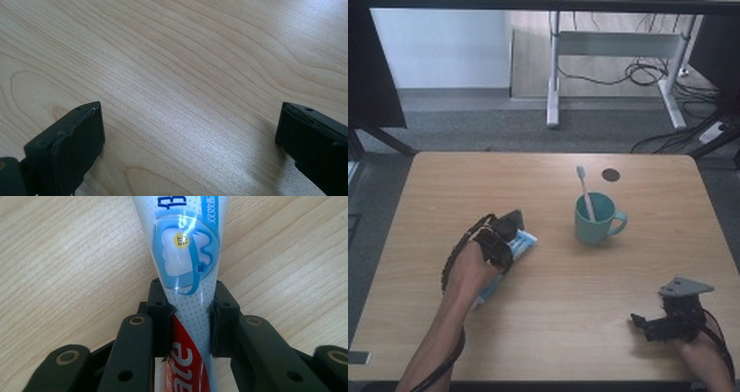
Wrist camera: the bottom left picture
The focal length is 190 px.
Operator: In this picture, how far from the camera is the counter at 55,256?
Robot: Roughly 108 mm from the viewpoint.
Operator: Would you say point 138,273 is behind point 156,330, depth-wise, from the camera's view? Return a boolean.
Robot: True
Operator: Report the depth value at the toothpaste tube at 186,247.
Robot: 72 mm, roughly.
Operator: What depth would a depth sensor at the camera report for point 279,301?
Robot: 120 mm from the camera.
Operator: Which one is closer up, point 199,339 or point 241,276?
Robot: Point 199,339 is the nearer one.
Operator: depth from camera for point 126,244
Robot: I'd say 108 mm.
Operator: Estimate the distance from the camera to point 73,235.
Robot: Somewhere near 105 mm.
